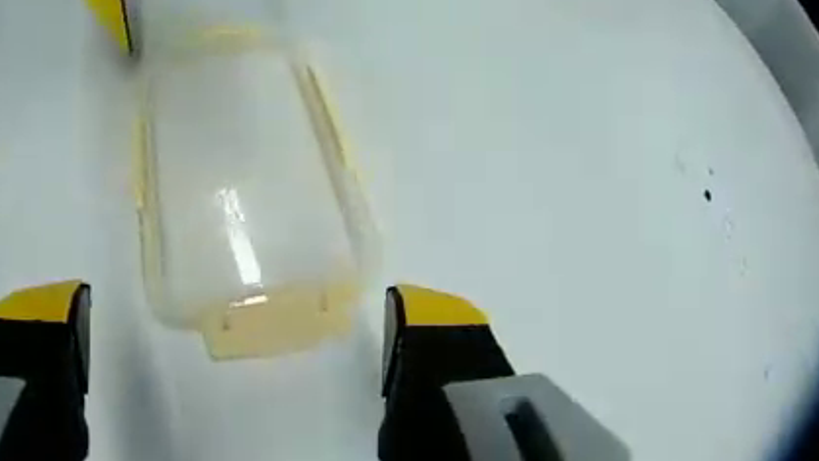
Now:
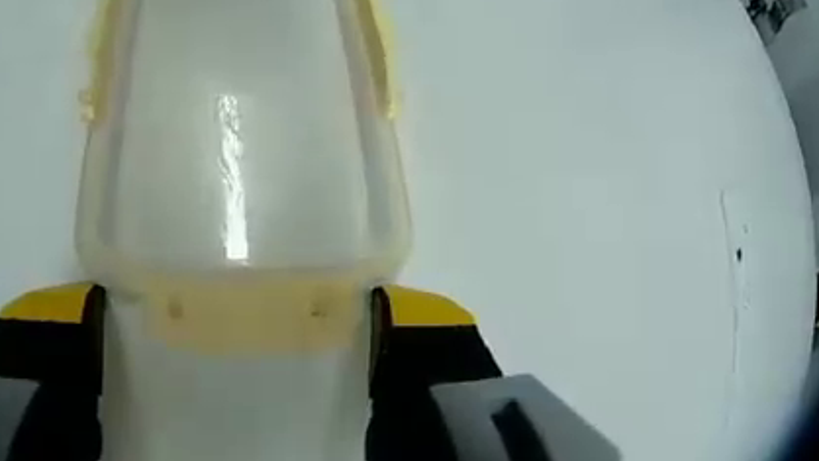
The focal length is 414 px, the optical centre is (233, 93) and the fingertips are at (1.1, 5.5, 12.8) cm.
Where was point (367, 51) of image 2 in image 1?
[327, 129]
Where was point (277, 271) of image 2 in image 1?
[285, 285]
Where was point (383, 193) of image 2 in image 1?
[354, 221]
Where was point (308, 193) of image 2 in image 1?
[300, 229]
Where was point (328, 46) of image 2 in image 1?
[299, 127]
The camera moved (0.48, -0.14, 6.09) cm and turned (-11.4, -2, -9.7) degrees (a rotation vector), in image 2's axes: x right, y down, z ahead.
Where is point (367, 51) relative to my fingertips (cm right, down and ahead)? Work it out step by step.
In image 1: (327, 129)
Lens distortion: too large to triangulate
Depth ≈ 17.2 cm
Right of the camera ≈ 5.8 cm
Down from the camera ≈ -1.8 cm
From the fingertips = (right, down, depth) − fingertips = (5.8, -1.8, 17.2) − (1.1, 5.5, 12.8) = (4.7, -7.3, 4.4) cm
Would the fingertips close on that exact spot? no
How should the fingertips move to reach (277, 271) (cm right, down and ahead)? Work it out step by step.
In image 1: (285, 285)
Lens distortion: too large to triangulate
Depth ≈ 12.6 cm
Right of the camera ≈ 1.4 cm
Down from the camera ≈ 5.8 cm
From the fingertips = (right, down, depth) − fingertips = (1.4, 5.8, 12.6) − (1.1, 5.5, 12.8) = (0.3, 0.3, -0.2) cm
Would the fingertips close on that exact spot? yes
